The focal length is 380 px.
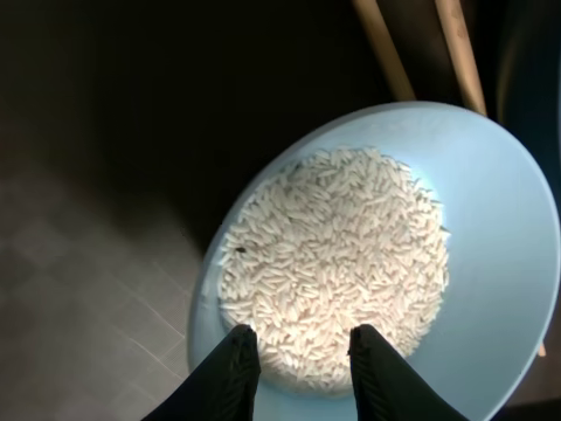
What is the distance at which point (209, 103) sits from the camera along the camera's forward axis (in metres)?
0.124

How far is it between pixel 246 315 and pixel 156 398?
5.2 centimetres

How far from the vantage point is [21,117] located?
11.2 cm

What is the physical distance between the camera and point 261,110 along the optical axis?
5.09 inches

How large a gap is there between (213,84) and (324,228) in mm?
60

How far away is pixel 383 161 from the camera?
13.1 centimetres

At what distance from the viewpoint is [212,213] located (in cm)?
13.3

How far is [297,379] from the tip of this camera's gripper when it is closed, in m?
0.051

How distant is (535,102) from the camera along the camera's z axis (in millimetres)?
118

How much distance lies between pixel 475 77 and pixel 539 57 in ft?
0.108

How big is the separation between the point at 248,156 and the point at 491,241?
94 mm

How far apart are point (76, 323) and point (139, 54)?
0.294 feet

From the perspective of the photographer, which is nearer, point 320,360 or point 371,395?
point 371,395

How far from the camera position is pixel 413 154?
0.423 feet

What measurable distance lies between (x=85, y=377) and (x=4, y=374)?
0.079 feet

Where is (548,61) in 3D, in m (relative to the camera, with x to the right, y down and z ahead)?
(0.080, -0.045, 0.109)

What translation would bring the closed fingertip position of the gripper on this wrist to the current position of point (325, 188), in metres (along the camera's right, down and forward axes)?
(0.011, -0.041, 0.033)

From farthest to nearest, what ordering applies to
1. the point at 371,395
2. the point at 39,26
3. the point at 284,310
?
1. the point at 284,310
2. the point at 39,26
3. the point at 371,395

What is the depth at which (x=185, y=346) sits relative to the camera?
0.468 ft

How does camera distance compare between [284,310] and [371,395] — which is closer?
[371,395]

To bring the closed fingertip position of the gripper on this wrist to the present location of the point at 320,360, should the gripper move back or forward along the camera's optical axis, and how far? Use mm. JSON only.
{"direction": "forward", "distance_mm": 46}

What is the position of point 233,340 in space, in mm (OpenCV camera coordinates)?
(-10, 29, 85)

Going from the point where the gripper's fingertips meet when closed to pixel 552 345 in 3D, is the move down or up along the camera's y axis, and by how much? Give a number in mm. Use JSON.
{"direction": "down", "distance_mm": 41}

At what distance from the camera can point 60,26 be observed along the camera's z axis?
109mm

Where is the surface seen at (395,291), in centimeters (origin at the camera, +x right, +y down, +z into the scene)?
(4.5, 3.2, 14.6)

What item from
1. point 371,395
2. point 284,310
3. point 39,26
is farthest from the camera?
point 284,310

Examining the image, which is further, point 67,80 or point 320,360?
point 320,360
